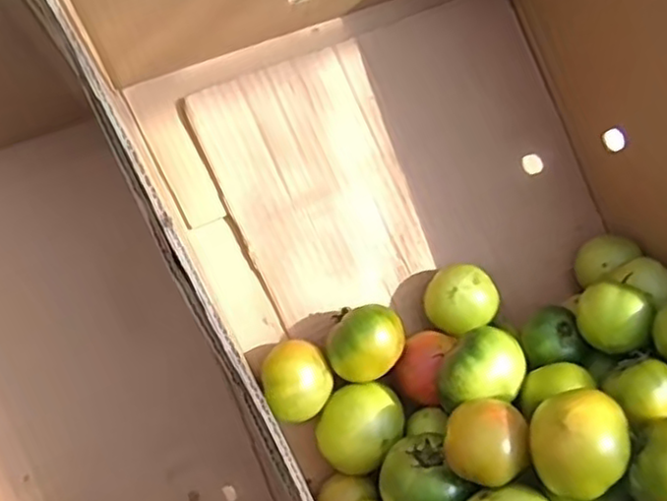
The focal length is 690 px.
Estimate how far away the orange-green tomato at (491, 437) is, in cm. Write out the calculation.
Endpoints: (486, 397), (487, 488)
Actual span ≈ 5.9 cm
Apparent span = √((487 - 486)² + (488 - 397)²) = 91 px
Distance from the camera = focal length · actual span / apparent span = 690 · 5.9 / 91 = 44.7 cm
